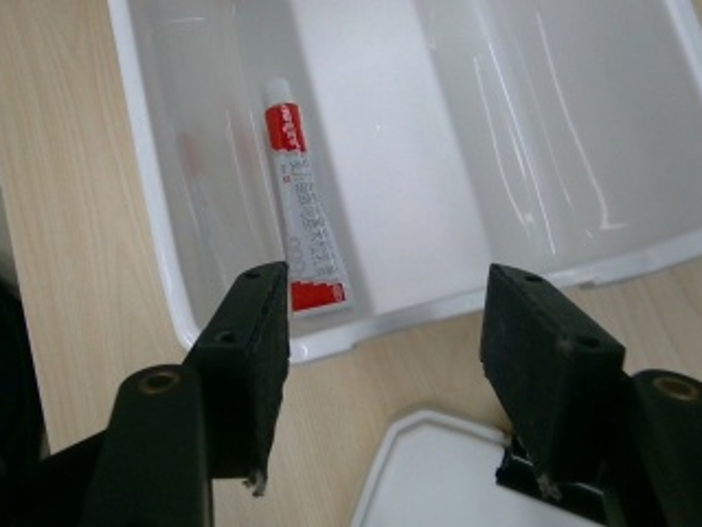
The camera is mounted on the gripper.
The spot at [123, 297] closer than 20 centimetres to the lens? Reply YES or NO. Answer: NO
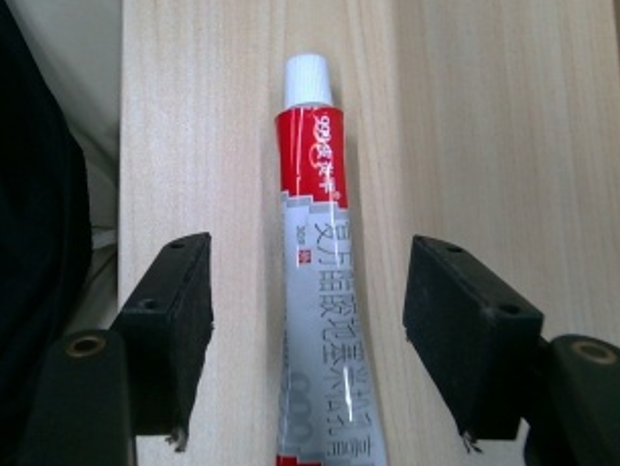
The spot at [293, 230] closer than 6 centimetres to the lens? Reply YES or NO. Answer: NO
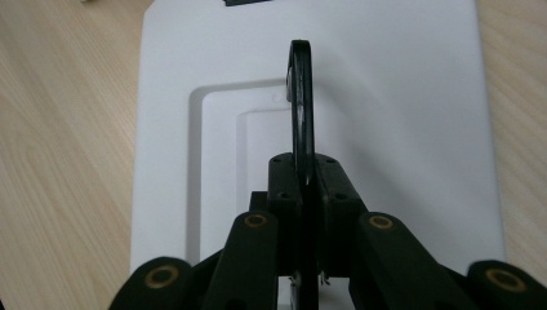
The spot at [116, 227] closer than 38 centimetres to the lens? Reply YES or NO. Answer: YES
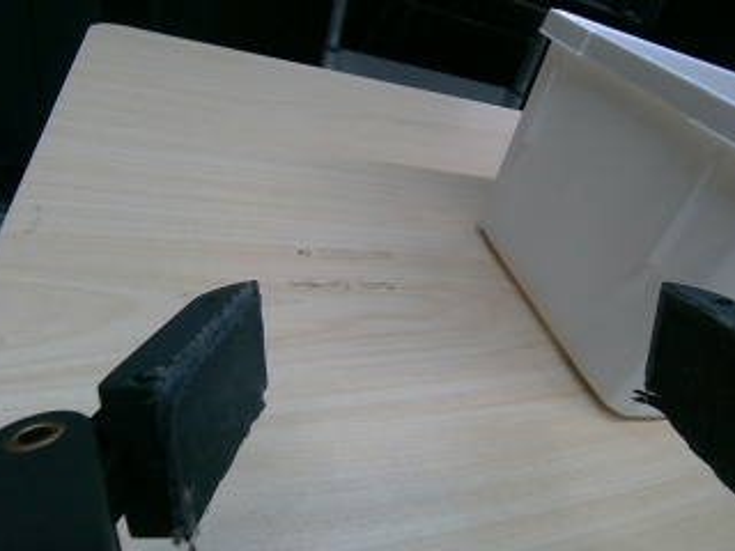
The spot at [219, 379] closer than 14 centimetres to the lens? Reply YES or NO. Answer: YES
